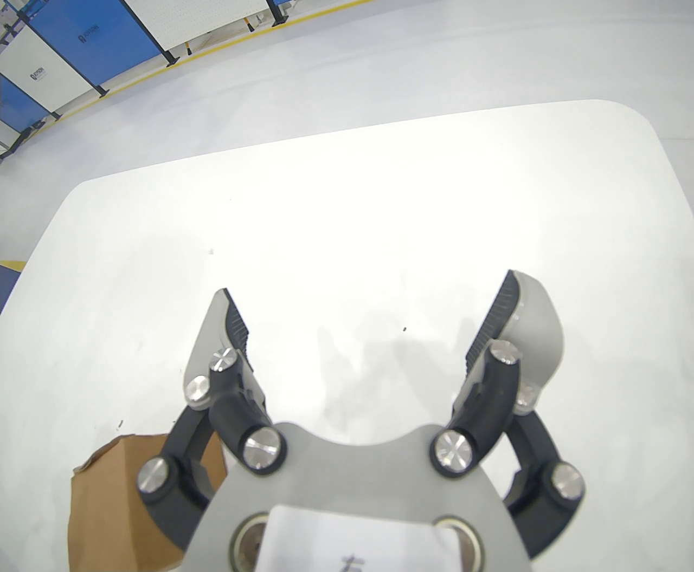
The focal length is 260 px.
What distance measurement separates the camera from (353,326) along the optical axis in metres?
0.230

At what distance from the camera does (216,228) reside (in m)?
0.337

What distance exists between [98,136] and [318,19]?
108.30 inches

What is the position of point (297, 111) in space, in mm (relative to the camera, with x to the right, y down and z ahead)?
(-372, -1072, 1701)

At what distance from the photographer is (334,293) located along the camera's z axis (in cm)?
25.0

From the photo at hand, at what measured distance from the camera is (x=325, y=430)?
201 mm

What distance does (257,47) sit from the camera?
93.15 inches

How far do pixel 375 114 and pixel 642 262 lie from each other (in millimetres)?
1551

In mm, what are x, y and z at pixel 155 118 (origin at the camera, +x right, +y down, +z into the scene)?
(-1936, -1500, 2384)

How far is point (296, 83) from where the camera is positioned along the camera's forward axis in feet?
6.074

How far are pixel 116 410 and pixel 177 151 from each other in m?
2.323

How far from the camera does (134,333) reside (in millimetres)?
300

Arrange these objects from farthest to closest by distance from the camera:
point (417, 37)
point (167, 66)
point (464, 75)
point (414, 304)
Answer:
point (167, 66) > point (417, 37) > point (464, 75) > point (414, 304)

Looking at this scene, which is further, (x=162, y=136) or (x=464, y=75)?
(x=162, y=136)

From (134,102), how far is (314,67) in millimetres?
2499

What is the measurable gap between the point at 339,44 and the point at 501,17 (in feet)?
3.610

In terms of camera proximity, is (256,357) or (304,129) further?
(304,129)

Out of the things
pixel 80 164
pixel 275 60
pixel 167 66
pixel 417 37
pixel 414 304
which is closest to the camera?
pixel 414 304

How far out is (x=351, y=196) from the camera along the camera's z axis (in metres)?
0.296

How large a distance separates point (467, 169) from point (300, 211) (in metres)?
0.188

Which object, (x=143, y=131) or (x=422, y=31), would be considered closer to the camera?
(x=422, y=31)

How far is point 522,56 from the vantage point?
4.302ft

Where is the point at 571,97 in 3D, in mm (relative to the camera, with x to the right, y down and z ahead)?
(998, -804, 1134)
